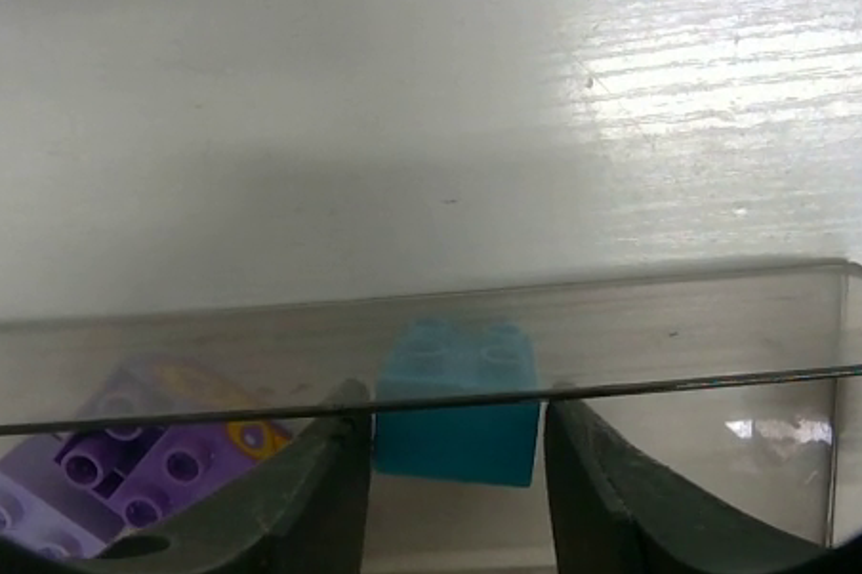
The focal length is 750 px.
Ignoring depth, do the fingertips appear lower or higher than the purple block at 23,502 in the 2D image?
In the 2D image, the fingertips appear higher than the purple block at 23,502.
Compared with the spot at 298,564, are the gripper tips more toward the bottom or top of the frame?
The gripper tips are closer to the top edge than the spot at 298,564.
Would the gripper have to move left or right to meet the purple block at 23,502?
The purple block at 23,502? left.
